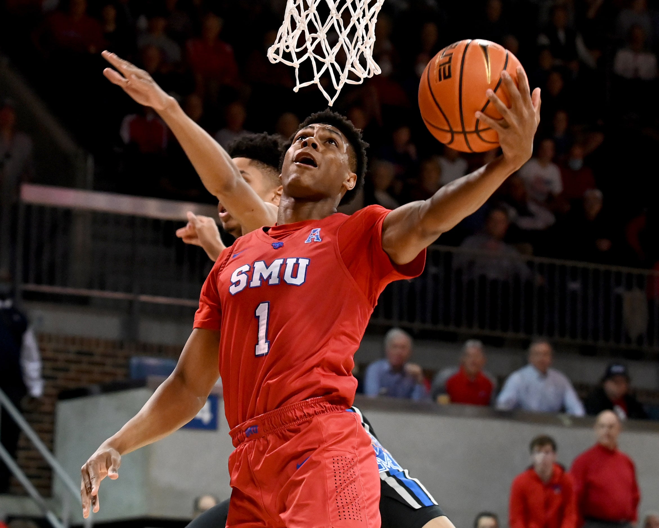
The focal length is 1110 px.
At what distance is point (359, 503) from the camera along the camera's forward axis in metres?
3.33

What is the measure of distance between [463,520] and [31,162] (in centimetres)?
548

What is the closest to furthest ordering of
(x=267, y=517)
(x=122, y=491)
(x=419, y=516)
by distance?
(x=267, y=517) → (x=419, y=516) → (x=122, y=491)

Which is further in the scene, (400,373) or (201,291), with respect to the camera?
(400,373)

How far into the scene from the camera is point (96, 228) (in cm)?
1070

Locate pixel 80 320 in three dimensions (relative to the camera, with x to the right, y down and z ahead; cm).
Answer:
(-234, 53, 1045)

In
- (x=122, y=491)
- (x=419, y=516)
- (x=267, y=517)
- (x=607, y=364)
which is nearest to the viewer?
(x=267, y=517)

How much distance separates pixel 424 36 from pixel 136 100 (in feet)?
33.5

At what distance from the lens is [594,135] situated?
1381 centimetres

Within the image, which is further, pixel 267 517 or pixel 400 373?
pixel 400 373

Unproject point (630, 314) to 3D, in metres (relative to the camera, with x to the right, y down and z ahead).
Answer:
(3.25, 0.54, 12.02)

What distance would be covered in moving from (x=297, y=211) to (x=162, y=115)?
0.71 m

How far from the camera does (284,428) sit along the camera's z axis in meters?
3.40

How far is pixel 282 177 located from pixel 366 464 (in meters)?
1.03

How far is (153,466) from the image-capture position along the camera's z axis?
8891 millimetres

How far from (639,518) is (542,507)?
66.2 inches

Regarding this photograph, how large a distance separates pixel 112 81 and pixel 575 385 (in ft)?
28.8

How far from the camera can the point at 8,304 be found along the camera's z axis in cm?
966

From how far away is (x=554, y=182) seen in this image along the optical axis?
12.7 metres

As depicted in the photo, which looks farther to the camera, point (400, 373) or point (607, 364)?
point (607, 364)

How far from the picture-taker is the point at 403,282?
11.1m

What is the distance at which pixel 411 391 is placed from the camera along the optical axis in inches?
393

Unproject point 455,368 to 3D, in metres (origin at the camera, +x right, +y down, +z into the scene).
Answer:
(1.23, 1.02, 10.91)
